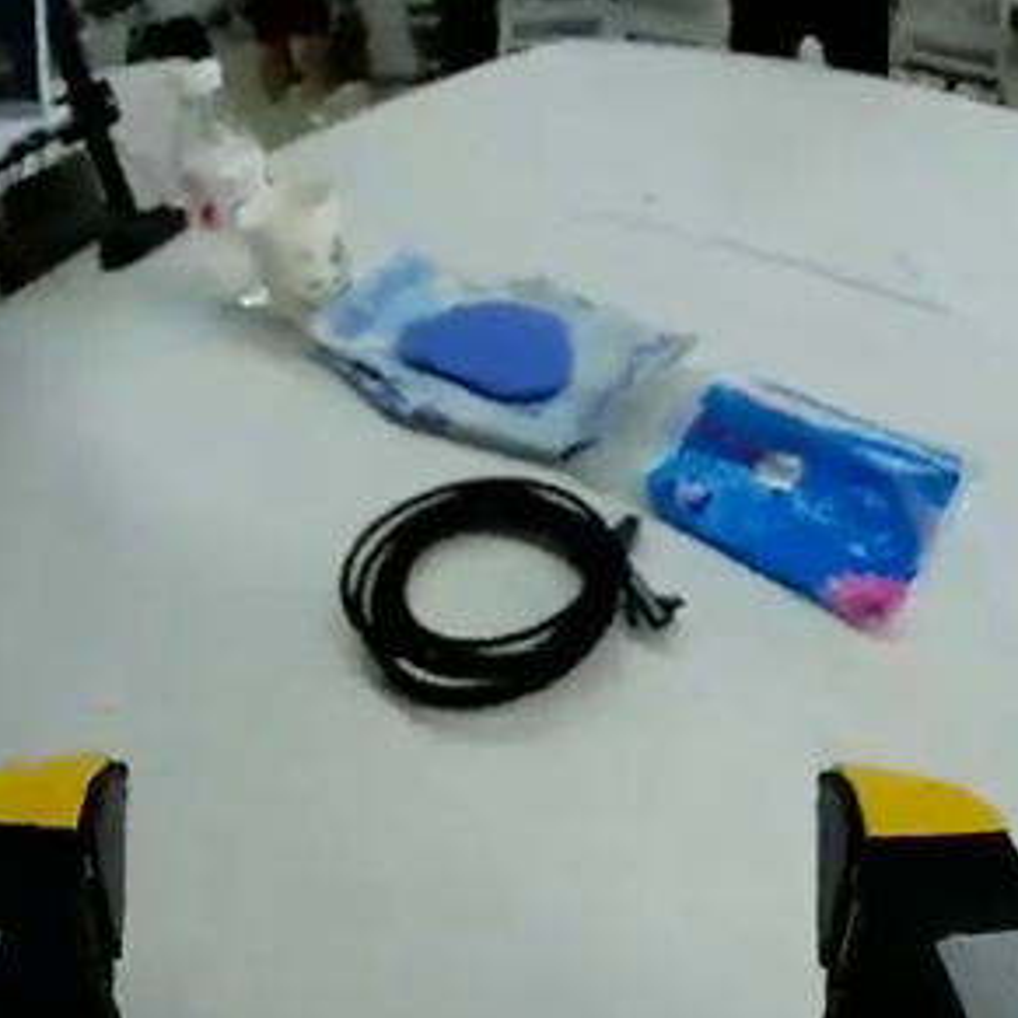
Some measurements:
The real width of the cup at (292, 225) is roughly 0.057 meters.
When the blue tissue pack at (820, 498) and the cup at (292, 225) are compared by camera distance, the farther is the cup.
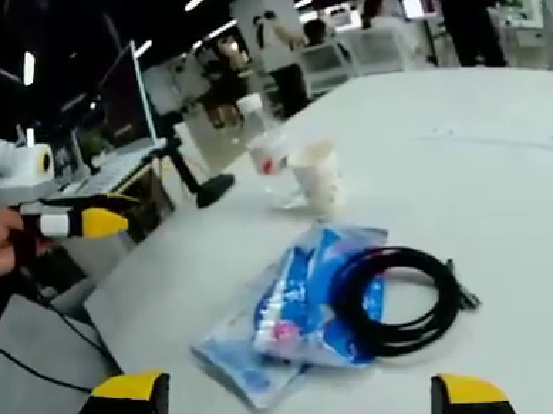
The real width of the paper cup at (321, 191) is roughly 0.052 meters.
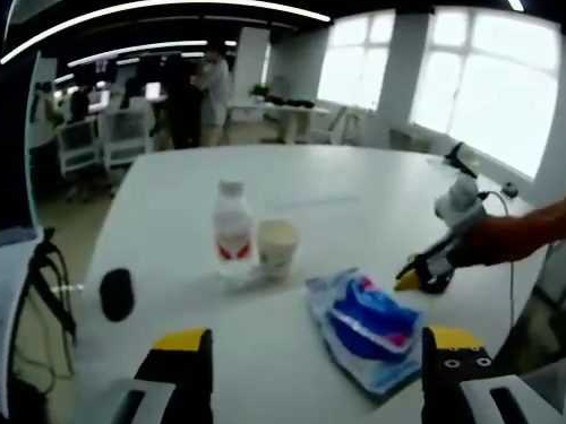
The real width of the white paper cup at (279, 238) is roughly 0.058 meters.
